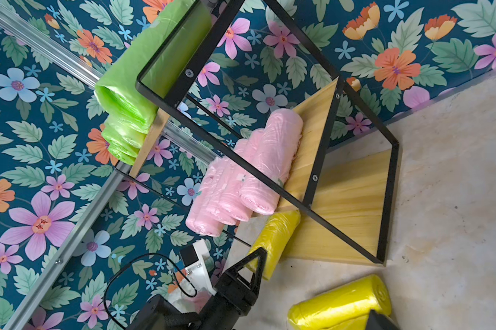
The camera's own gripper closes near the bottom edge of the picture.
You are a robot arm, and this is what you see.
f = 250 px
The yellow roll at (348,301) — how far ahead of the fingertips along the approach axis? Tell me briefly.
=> 0.165 m forward.
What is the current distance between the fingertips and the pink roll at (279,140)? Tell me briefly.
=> The gap is 0.256 m.
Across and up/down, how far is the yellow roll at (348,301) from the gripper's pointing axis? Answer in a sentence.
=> Move the gripper 0.116 m to the right and 0.182 m down.
